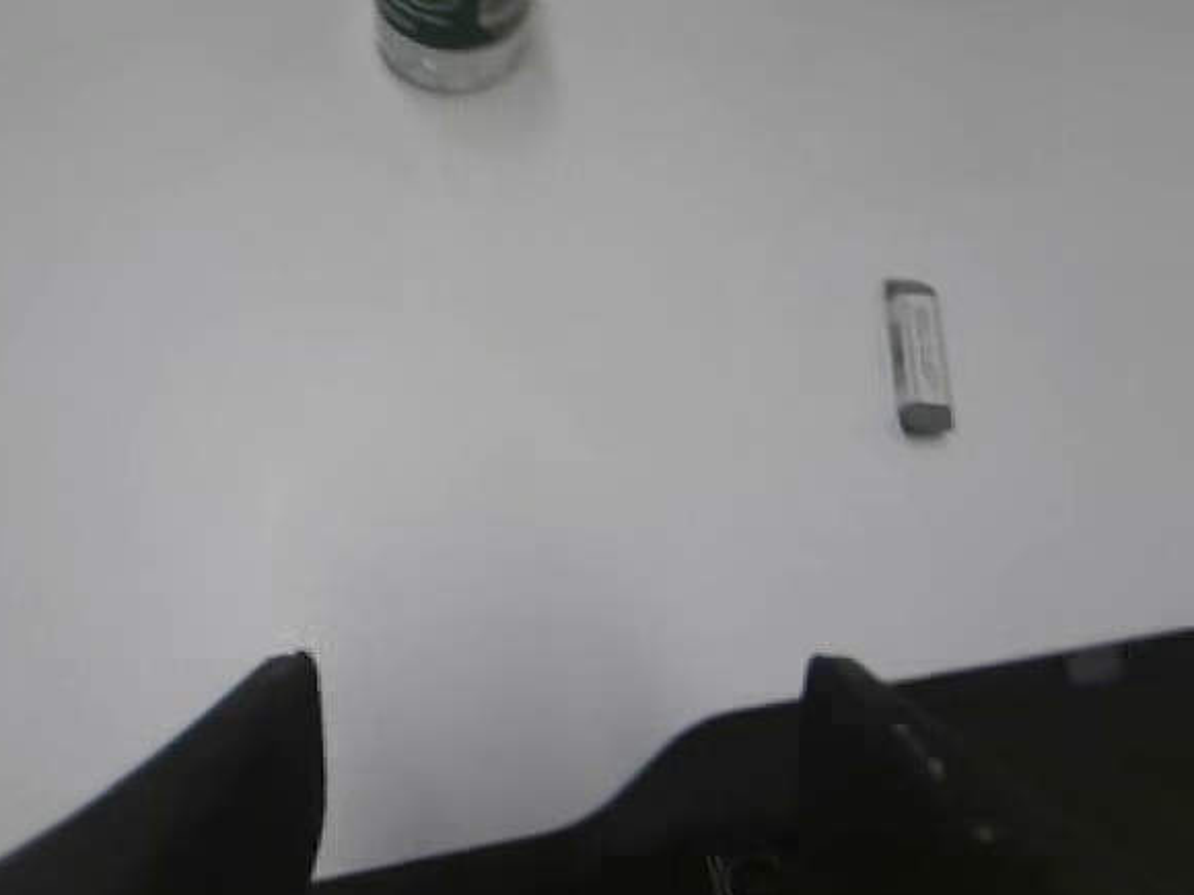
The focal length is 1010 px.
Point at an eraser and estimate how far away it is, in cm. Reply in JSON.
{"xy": [921, 356], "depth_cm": 36.2}
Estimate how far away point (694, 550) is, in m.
0.334
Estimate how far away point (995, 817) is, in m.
0.083
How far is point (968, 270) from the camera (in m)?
0.388
